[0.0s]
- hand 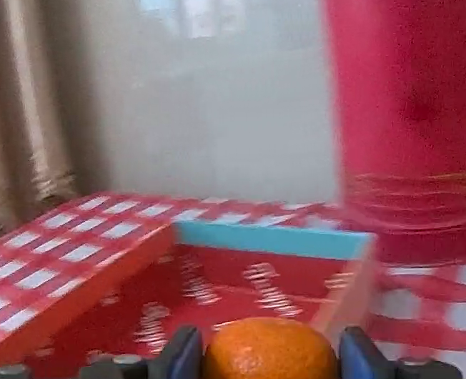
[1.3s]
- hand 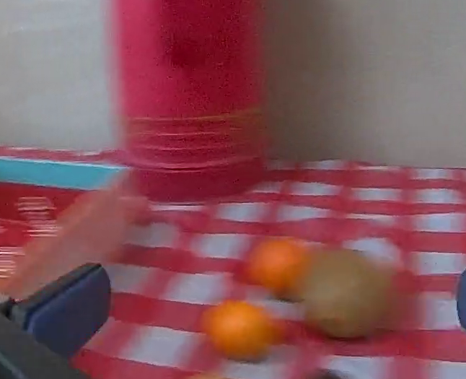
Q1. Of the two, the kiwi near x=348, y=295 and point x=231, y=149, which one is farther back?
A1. point x=231, y=149

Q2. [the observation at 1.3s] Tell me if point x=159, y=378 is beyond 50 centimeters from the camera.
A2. no

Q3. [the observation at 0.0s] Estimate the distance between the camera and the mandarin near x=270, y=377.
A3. 11.5 centimeters

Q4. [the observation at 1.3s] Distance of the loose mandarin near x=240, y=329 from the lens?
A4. 26.4 centimeters

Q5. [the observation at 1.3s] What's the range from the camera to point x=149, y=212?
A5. 45.0 centimeters

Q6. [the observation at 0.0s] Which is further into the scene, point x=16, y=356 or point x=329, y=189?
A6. point x=329, y=189

